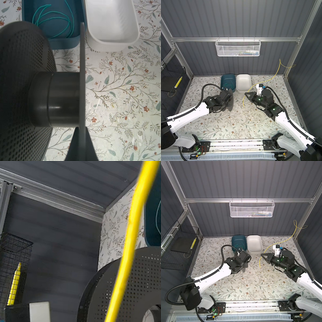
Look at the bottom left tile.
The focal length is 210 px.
depth of the spot at 97,188 (inches): 32.5
viewer distance to the spot at 133,169 (inches): 27.9
farther target (the spot at 91,288, the spot at 93,181): spot at 93,181
true distance the spot at 97,188 to the spot at 133,169 (inches): 6.3
the spot at 39,283 observed depth (inches): 30.3
nearest to cam (the spot at 65,220|the spot at 0,270): spot at 0,270
